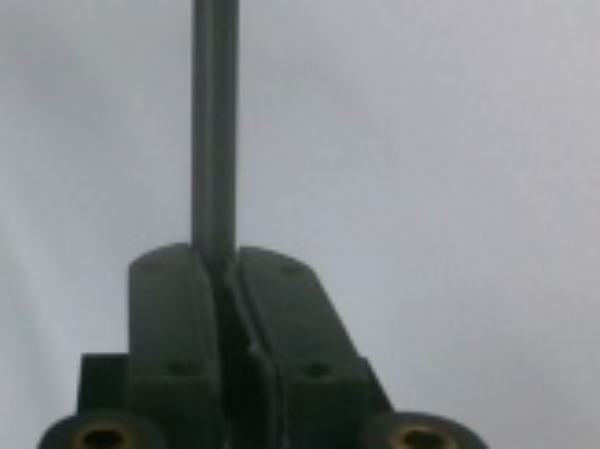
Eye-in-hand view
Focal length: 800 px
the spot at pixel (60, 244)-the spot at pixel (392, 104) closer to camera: the spot at pixel (60, 244)
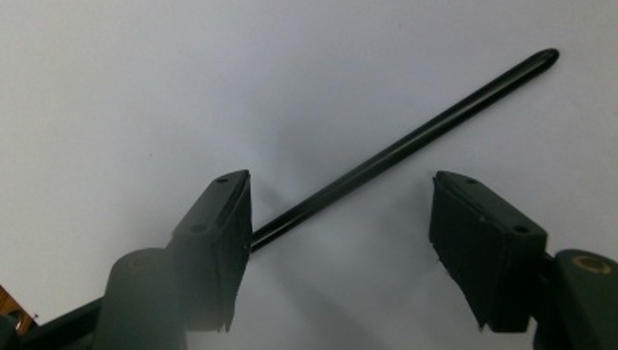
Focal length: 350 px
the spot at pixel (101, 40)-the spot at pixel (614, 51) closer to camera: the spot at pixel (614, 51)
